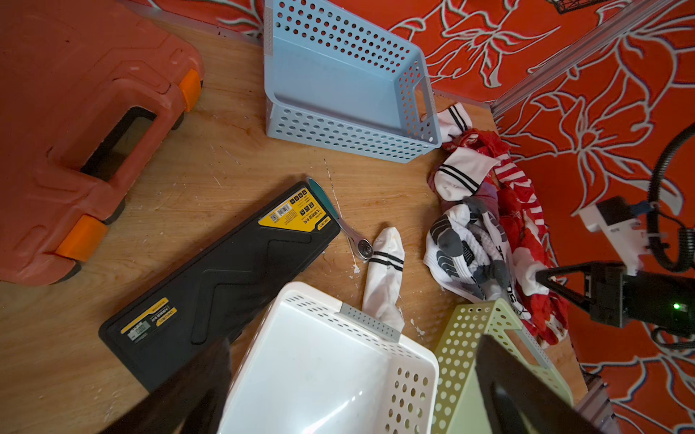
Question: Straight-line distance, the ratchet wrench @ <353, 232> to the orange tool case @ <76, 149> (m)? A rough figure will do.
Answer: About 0.30 meters, straight-line.

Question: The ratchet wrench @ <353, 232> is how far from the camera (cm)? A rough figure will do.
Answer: Roughly 37 centimeters.

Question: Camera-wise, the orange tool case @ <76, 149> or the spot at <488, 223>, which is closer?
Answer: The nearer one is the orange tool case @ <76, 149>.

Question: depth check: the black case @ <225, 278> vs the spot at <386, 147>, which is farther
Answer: The spot at <386, 147> lies farther out.

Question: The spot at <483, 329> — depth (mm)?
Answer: 345 millimeters or so.

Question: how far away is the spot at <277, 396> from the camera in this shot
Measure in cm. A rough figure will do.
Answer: 27 centimeters or so.

